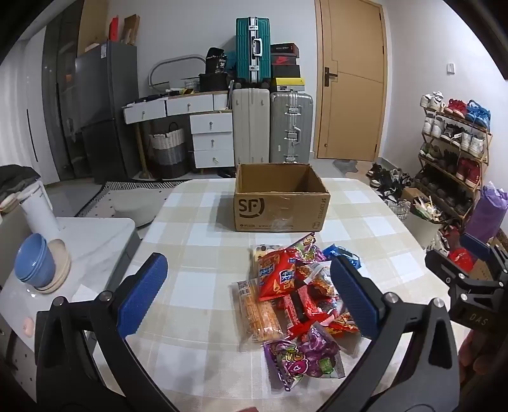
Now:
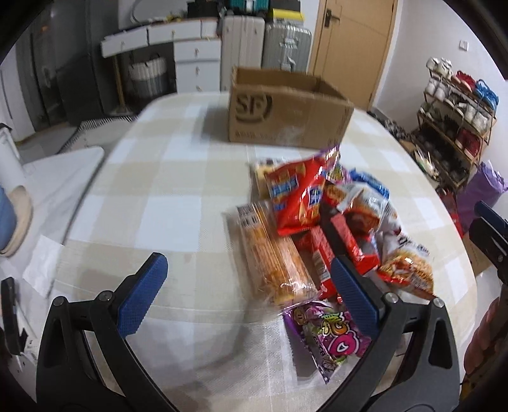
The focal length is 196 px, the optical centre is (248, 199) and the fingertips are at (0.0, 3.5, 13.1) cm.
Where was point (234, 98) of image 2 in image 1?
[236, 201]
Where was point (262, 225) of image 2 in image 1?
[251, 294]
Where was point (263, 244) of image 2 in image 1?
[251, 305]
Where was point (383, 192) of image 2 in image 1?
[353, 262]
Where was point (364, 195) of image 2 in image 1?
[322, 272]
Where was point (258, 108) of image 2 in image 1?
[254, 207]
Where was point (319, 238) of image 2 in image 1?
[288, 302]
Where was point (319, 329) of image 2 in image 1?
[283, 356]
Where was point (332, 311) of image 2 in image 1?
[293, 346]
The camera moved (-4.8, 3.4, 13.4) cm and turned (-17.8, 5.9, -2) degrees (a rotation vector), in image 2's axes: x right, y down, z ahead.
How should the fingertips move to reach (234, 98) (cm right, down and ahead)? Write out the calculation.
Same point in image 1: (236, 201)
Lens distortion: too large to triangulate
Estimated depth: about 29.2 cm
Right of the camera: about -2.4 cm
Down from the camera: about -16.7 cm
From the fingertips = (right, down, depth) - fingertips = (-2.4, -16.7, 29.2) - (0.0, 3.5, 13.1) = (-2.4, -20.2, 16.1) cm
Would the fingertips close on that exact spot? no
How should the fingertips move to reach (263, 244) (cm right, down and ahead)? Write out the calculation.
Same point in image 1: (251, 305)
Lens distortion: noticeable, but triangulation still works here
With the camera's turn undone = (251, 305) rotated by (17.8, -5.9, 2) degrees = (229, 236)
Disparity in x = 229 - 263 = -34 px
Pixels from centre = 229 - 248 = -19 px
Depth = (focal length * move right - pixels from centre * move ahead) / disparity = (196 * (-4.8) - (-19) * 13.4) / (-34) = (-940.8 - (-254.6)) / (-34) = -686.2 / (-34) = 20.2 cm
Right of the camera = (x - centre x) * depth / focal length = (263 - 248) * 20.2 / 196 = 1.5 cm
Down from the camera = (y - centre y) * depth / focal length = (244 - 199) * 20.2 / 196 = 4.6 cm
From the fingertips = (right, down, depth) - fingertips = (1.5, 4.6, 20.2) - (0.0, 3.5, 13.1) = (1.5, 1.1, 7.1) cm
Would the fingertips close on that exact spot? no
